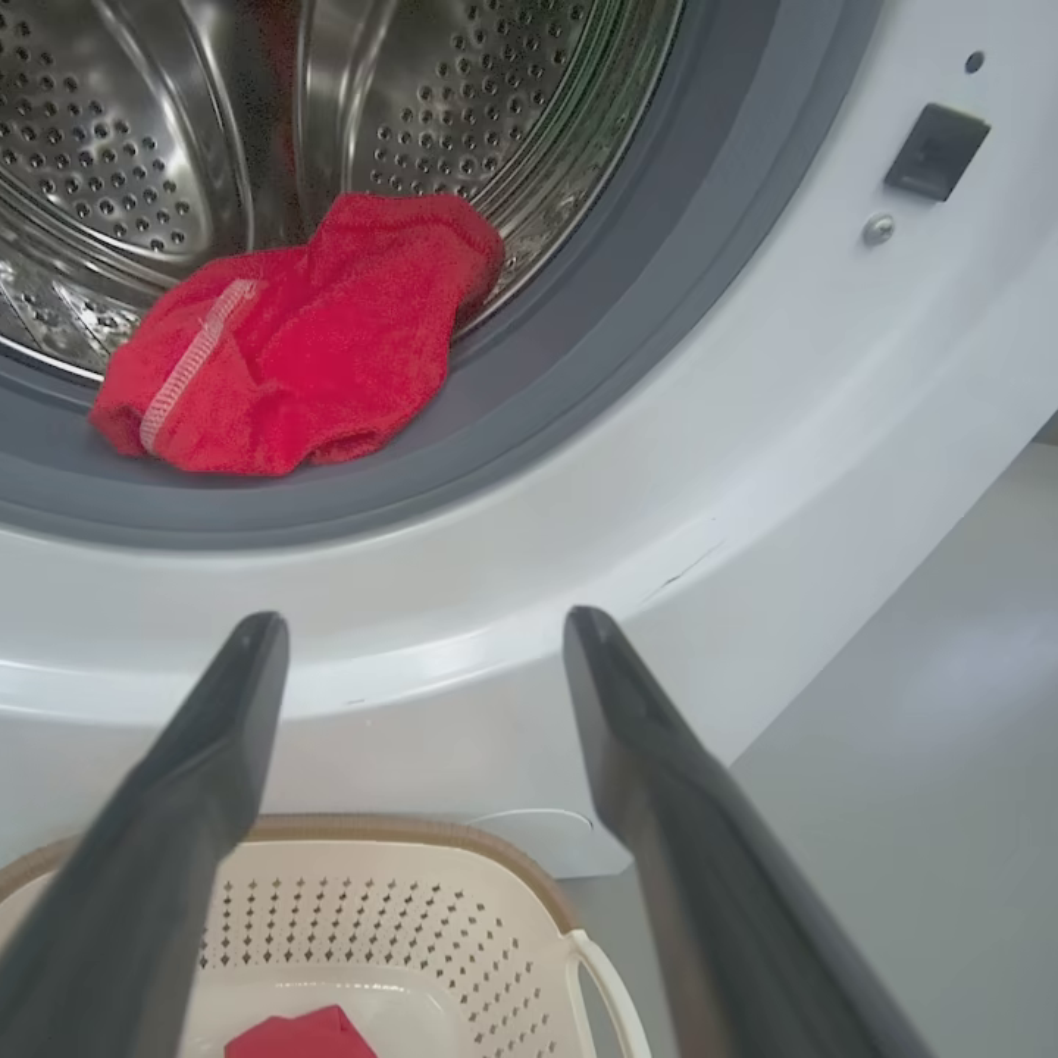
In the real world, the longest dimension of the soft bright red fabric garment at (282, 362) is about 16.1 centimetres.
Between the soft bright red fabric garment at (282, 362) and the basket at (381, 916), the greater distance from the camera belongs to the basket.
